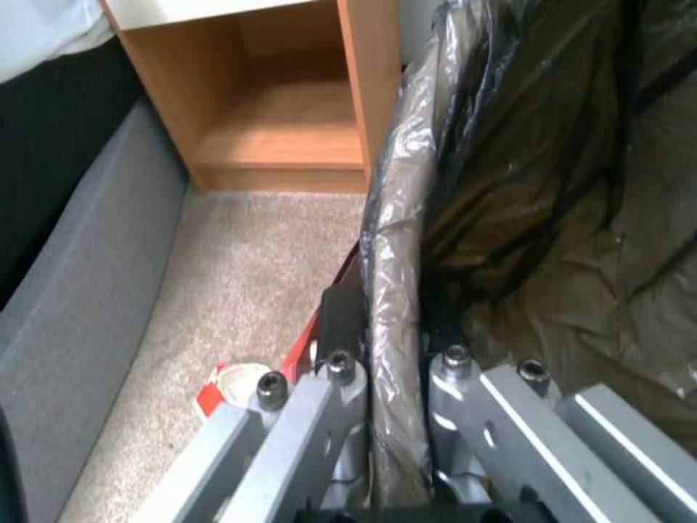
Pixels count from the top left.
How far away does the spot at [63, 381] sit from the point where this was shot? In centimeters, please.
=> Its depth is about 52.3 cm.
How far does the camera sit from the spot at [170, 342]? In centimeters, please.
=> 65.9 cm or so.
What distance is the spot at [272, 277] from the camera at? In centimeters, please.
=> I'd estimate 68.9 cm.
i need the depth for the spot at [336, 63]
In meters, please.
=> Roughly 0.872 m from the viewpoint.
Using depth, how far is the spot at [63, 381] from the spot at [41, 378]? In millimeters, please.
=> My estimate is 33 mm.
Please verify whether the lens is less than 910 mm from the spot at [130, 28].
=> yes
